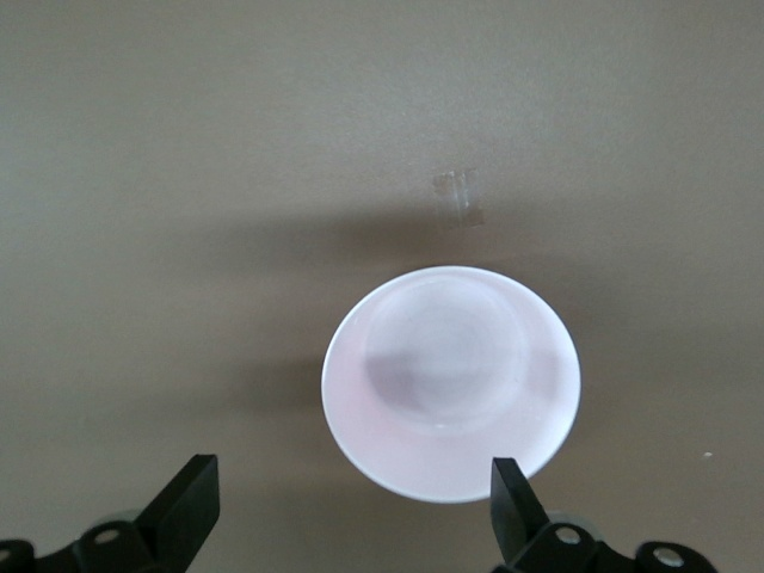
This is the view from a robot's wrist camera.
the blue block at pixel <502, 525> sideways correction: can't see any blue block
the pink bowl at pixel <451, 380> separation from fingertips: 110 millimeters
